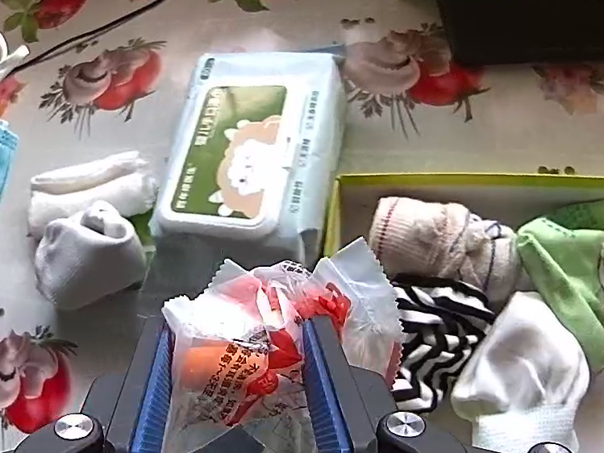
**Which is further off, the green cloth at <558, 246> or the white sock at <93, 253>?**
the white sock

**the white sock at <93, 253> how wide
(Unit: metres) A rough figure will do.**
0.05 metres

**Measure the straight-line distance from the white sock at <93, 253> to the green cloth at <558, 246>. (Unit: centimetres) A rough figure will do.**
25 centimetres

